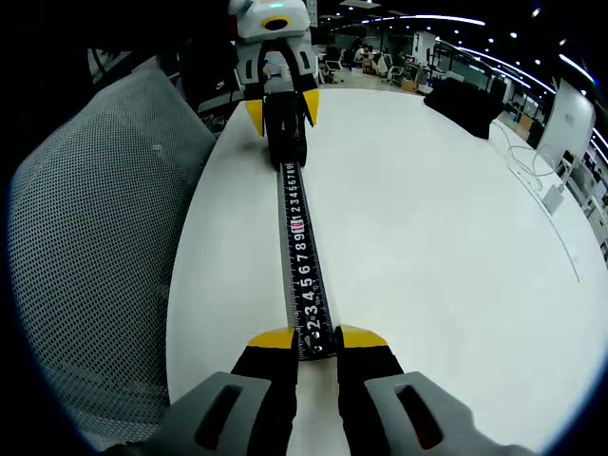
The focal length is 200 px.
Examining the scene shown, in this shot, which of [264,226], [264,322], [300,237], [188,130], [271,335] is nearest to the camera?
[271,335]

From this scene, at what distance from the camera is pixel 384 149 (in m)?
0.262

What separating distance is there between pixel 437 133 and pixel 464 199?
0.685 ft

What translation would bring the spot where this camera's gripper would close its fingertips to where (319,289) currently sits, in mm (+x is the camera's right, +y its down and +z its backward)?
(1, -24, -7)

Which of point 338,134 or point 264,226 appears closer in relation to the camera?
point 264,226

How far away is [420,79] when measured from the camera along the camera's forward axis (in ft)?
9.766

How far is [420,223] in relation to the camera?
178 millimetres

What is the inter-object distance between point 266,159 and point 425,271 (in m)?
0.230

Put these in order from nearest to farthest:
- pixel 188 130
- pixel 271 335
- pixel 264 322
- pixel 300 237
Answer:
pixel 271 335, pixel 264 322, pixel 300 237, pixel 188 130

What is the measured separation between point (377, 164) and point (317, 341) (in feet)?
0.703

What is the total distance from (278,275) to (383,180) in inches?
6.20

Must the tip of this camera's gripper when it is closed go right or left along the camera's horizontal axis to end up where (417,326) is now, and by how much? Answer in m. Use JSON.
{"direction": "right", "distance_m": 0.073}

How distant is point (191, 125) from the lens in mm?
258

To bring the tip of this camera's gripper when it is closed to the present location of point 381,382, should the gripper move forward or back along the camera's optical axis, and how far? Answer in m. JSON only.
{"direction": "back", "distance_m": 0.070}

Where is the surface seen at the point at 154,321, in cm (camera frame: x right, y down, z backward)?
(-14.4, 8.0, -12.9)

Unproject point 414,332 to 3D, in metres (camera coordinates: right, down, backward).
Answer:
(0.074, 0.071, -0.120)

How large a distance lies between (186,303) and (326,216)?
0.148m

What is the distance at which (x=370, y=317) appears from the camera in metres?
0.130

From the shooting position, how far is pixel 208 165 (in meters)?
0.259

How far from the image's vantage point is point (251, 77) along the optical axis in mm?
179

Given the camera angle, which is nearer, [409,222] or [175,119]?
[409,222]

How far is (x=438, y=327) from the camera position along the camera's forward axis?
0.389ft

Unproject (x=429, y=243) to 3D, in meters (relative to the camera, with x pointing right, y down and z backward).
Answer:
(0.109, 0.009, -0.164)

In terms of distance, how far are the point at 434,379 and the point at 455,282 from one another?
8.4 centimetres

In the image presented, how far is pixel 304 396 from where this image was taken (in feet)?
0.324

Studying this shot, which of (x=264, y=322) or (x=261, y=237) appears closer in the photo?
(x=264, y=322)

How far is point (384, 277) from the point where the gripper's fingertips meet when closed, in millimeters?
63
